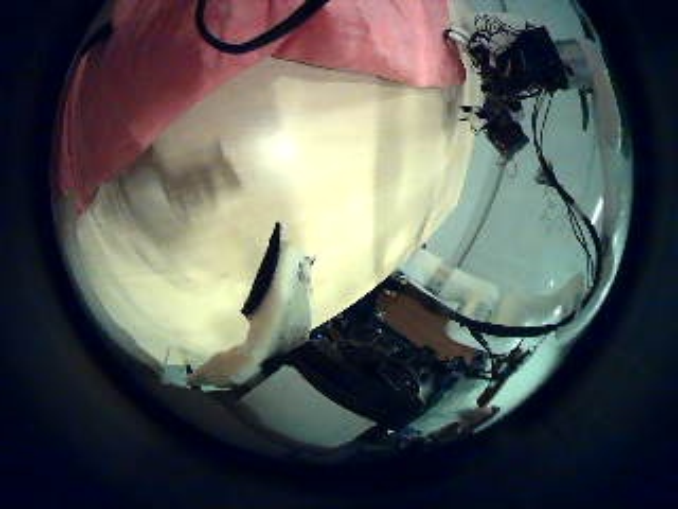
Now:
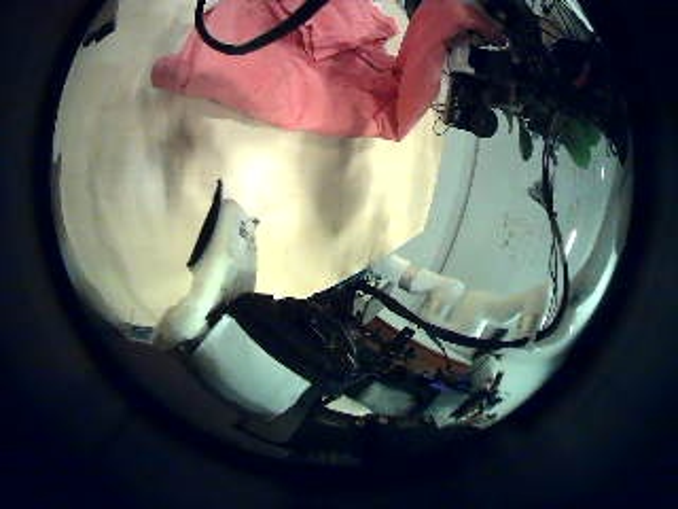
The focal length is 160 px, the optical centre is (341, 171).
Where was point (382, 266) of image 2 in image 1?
[408, 265]
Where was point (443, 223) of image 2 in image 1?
[478, 185]
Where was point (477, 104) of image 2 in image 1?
moved
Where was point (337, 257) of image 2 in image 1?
[340, 294]
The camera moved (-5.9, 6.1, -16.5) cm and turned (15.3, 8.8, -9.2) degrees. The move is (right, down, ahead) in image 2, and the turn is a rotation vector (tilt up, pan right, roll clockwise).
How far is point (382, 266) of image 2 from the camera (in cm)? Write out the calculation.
Same point in image 1: (408, 265)
Lens distortion: too large to triangulate
Depth by eye ≈ 48.7 cm
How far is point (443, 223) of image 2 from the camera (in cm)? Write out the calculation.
Same point in image 1: (478, 185)
Lens distortion: too large to triangulate
Depth by eye ≈ 105.1 cm
